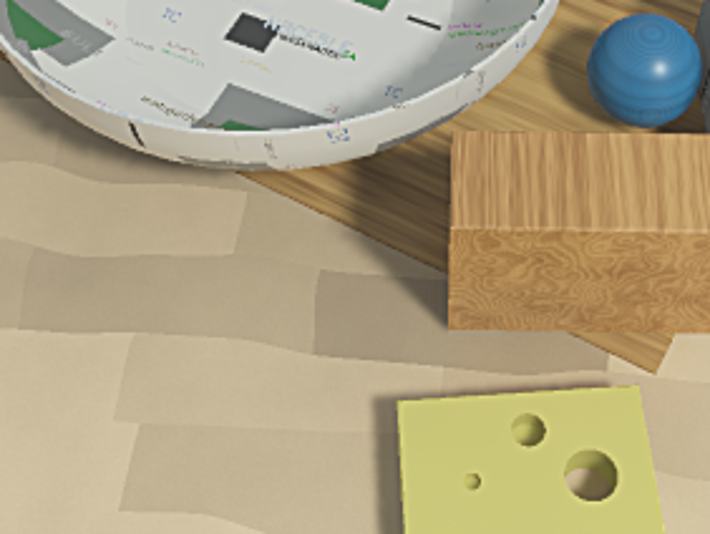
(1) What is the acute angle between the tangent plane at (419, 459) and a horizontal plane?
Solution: 0°.
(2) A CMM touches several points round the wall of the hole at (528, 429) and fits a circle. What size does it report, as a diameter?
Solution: 1 centimeter.
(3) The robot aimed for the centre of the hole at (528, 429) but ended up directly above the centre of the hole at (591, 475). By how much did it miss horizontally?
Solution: 2 centimeters.
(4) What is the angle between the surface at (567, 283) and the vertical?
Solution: 0°.
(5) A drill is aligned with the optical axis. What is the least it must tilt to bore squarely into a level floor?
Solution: 31°.
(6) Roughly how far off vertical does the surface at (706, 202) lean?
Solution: 90°.
